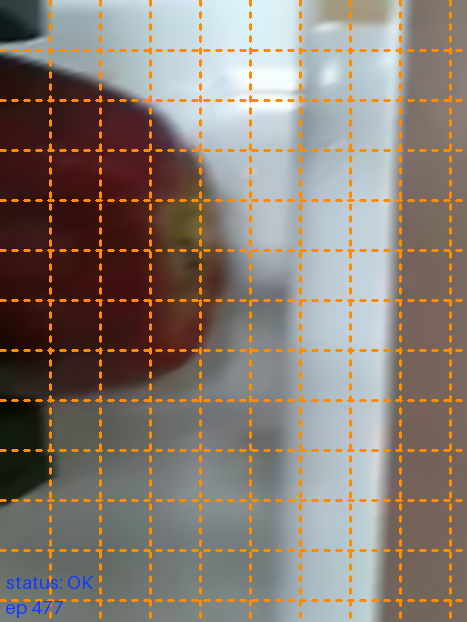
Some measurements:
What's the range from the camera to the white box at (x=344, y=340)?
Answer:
about 9.2 centimeters
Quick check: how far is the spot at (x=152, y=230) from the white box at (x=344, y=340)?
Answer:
about 5.8 centimeters
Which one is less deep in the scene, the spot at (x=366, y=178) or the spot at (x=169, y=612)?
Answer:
the spot at (x=366, y=178)
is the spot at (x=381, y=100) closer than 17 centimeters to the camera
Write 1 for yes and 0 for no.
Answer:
1
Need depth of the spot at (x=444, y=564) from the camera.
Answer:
about 20.0 centimeters
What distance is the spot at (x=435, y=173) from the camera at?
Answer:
about 19.5 centimeters
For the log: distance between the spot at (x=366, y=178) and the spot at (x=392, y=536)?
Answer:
about 13.3 centimeters
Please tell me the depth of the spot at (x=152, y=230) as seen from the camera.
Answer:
about 14.1 centimeters
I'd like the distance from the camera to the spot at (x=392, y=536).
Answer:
about 20.2 centimeters
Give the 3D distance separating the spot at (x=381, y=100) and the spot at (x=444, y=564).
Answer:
about 14.3 centimeters
